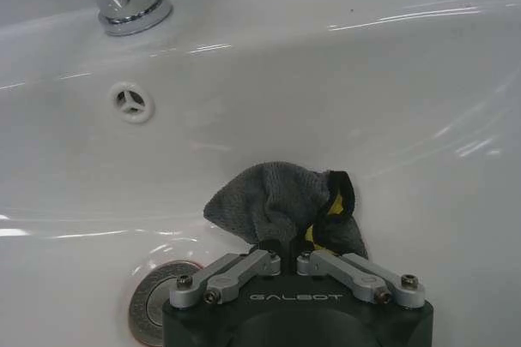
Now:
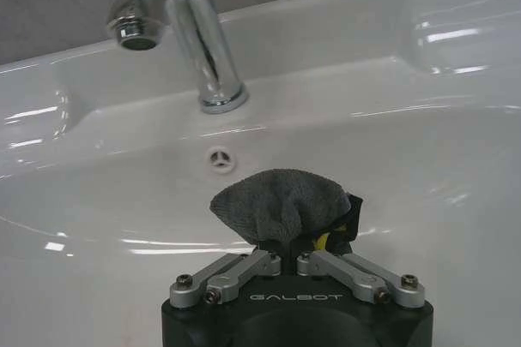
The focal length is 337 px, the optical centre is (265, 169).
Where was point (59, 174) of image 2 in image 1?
out of view
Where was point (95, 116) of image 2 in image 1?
out of view
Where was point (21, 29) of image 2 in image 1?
out of view
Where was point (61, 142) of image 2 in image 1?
out of view
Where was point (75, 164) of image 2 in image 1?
out of view
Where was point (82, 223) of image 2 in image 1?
out of view
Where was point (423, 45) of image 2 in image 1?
out of view
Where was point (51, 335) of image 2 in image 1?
out of view
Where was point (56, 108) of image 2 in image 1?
out of view
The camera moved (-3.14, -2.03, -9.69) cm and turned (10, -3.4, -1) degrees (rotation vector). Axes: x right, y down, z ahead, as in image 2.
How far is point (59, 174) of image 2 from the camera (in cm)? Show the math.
Same point in image 1: out of view, so can't triangulate
Depth ≈ 33.8 cm
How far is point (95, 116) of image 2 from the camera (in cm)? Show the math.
Same point in image 1: out of view, so can't triangulate
Depth ≈ 38.4 cm
